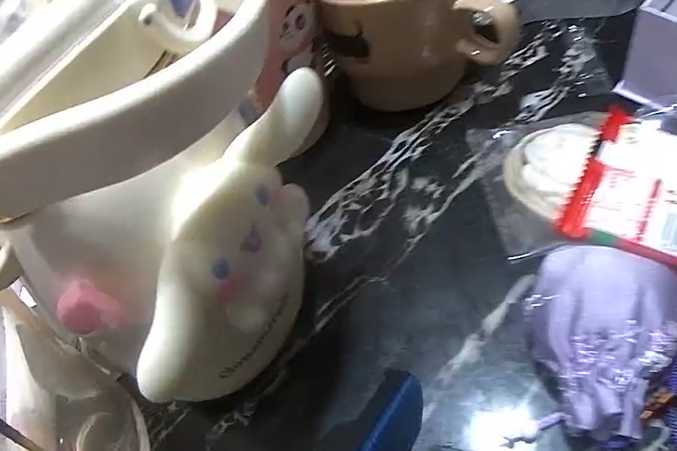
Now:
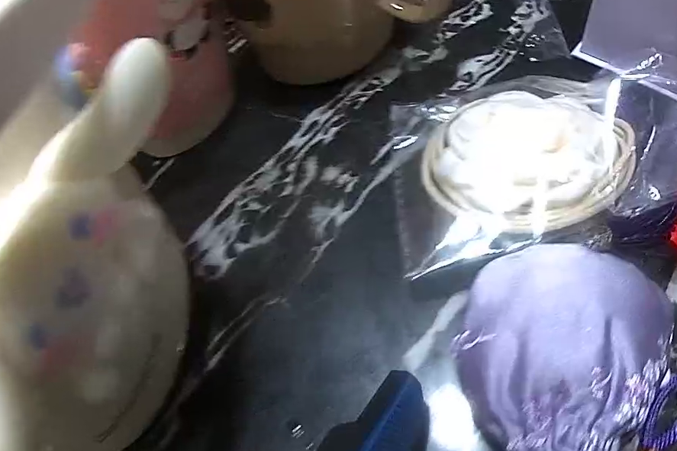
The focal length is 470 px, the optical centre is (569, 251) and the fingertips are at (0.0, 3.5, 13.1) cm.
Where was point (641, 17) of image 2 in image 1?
[669, 62]
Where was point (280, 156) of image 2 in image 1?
[375, 168]
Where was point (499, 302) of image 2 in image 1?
[561, 275]
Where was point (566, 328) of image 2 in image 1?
[609, 291]
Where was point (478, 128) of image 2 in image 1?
[552, 150]
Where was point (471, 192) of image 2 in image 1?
[554, 199]
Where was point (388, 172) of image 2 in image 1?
[468, 183]
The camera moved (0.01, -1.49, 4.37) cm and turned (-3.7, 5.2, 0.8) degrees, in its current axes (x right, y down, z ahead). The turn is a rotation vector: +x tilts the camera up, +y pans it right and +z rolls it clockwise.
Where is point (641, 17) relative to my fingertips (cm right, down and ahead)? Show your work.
Same point in image 1: (669, 62)
Lens distortion: too large to triangulate
Estimated depth ≈ 18.3 cm
Right of the camera ≈ 3.1 cm
Down from the camera ≈ -10.1 cm
Offset = (right, down, depth) - fingertips = (3.1, -10.1, 18.3) - (0.0, 3.5, 13.1) = (3.1, -13.6, 5.2) cm
Between the fingers? no
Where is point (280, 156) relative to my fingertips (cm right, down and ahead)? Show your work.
Same point in image 1: (375, 168)
Lens distortion: too large to triangulate
Estimated depth ≈ 15.9 cm
Right of the camera ≈ -11.5 cm
Down from the camera ≈ -3.8 cm
Offset = (right, down, depth) - fingertips = (-11.5, -3.8, 15.9) - (0.0, 3.5, 13.1) = (-11.5, -7.3, 2.8) cm
Between the fingers? no
